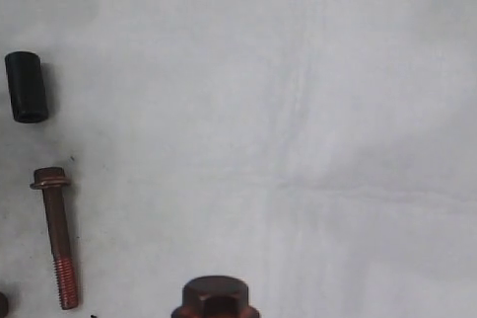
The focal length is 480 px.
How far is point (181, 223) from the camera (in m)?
0.252
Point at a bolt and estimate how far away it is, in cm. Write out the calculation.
Pixel: (49, 180)
Endpoints: (49, 168), (59, 297)
Apparent size = sqrt((59 - 49)**2 + (297 - 168)**2) = 129 px
Actual size ~ 6.6 cm
Depth = focal length * actual size / apparent size = 480 * 6.6 / 129 = 24.6 cm
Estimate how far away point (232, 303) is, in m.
0.097
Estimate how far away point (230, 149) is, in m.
0.250
